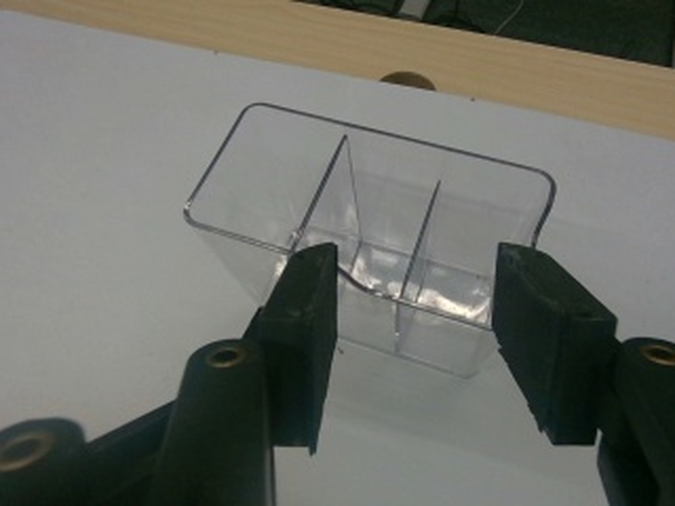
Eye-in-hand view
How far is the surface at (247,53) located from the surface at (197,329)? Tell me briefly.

Straight line: 24.7 cm.

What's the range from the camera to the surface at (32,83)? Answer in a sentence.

The camera is 36.7 cm from the surface at (32,83).

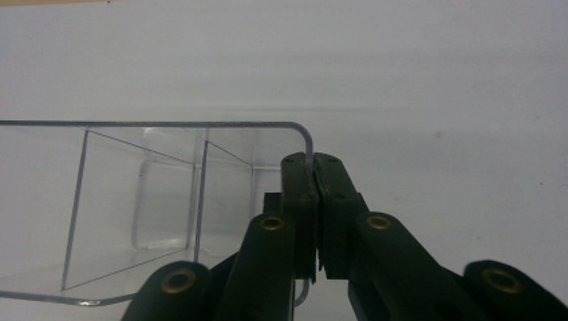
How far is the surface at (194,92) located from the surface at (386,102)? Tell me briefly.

Straight line: 14.0 cm.

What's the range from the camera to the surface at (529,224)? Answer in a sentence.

The camera is 17.0 cm from the surface at (529,224).

